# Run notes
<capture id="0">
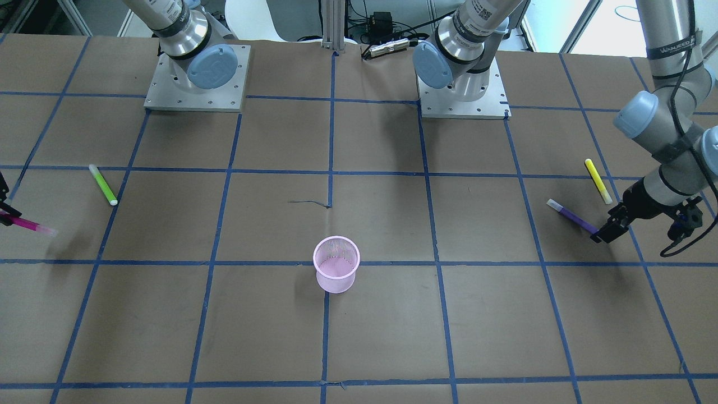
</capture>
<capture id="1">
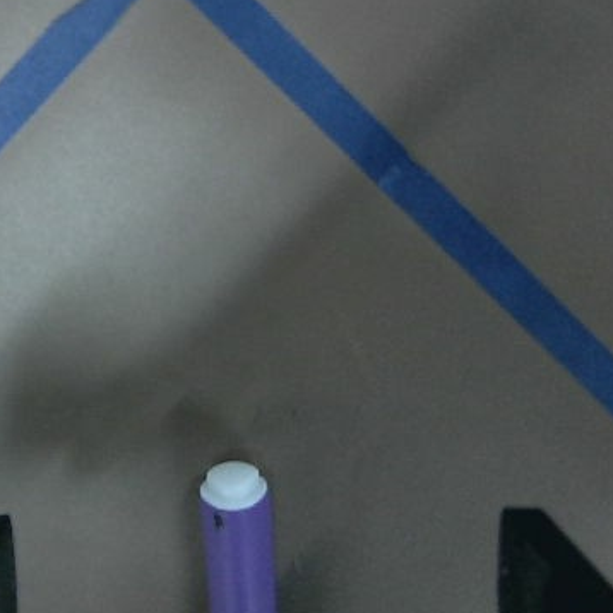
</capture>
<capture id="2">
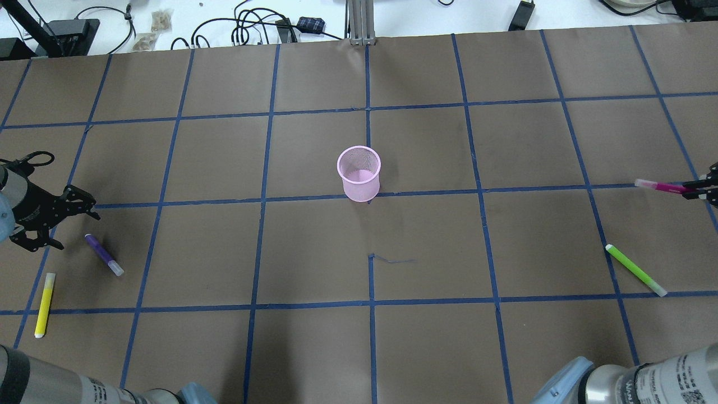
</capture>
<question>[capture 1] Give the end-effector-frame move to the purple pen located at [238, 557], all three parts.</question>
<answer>Move 0.2 cm left, 1.4 cm down and 1.5 cm forward.</answer>
